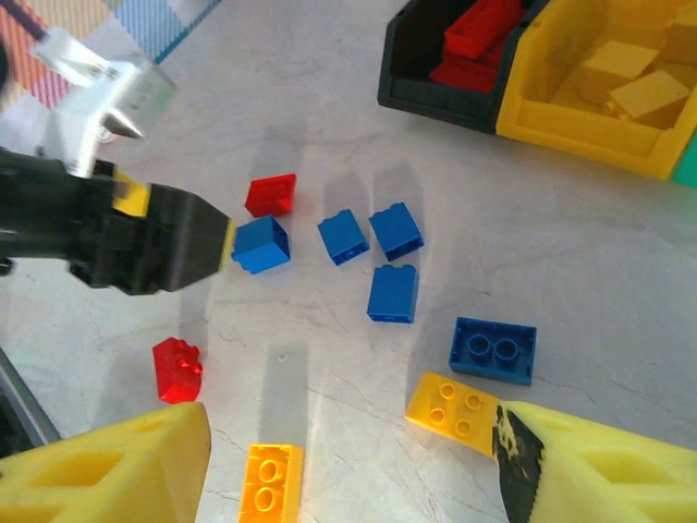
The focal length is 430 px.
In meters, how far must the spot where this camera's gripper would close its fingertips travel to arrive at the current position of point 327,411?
0.218

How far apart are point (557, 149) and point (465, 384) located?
0.181 m

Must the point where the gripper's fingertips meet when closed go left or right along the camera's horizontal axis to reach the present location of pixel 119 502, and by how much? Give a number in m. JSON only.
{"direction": "left", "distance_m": 0.033}

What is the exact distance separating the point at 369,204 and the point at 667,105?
0.730 ft

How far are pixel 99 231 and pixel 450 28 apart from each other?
0.336m

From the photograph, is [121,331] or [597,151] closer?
[597,151]

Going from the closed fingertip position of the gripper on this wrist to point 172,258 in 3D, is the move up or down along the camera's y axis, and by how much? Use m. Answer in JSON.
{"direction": "up", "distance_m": 0.038}

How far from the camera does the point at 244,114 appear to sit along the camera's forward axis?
518mm

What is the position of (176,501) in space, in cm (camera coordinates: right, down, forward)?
(-3.1, 4.4, 7.8)

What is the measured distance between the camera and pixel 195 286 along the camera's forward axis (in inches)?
15.90

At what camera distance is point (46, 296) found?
477 mm

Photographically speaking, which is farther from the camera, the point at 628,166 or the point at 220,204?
the point at 220,204

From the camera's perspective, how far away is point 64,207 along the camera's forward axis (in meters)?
0.226

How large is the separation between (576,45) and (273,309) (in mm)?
334

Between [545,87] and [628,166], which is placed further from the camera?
[545,87]

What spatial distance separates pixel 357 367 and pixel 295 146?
0.255 m

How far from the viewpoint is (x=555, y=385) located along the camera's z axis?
0.257 m

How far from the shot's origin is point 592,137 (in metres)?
0.289

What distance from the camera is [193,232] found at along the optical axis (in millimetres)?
250

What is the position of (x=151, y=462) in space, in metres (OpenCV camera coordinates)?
(-0.031, 0.032, 0.069)

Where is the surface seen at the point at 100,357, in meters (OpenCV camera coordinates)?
(-0.229, 0.090, 0.401)

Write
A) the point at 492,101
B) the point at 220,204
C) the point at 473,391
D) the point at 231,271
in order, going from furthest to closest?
the point at 220,204, the point at 231,271, the point at 492,101, the point at 473,391

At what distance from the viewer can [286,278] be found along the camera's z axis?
370mm

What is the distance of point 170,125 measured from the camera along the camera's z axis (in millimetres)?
568

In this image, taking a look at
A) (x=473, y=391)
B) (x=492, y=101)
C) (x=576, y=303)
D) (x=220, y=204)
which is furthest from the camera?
(x=220, y=204)

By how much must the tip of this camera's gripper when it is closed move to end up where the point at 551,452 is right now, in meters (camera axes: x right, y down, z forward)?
(0.032, -0.005, -0.025)

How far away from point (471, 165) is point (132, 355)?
0.345 meters
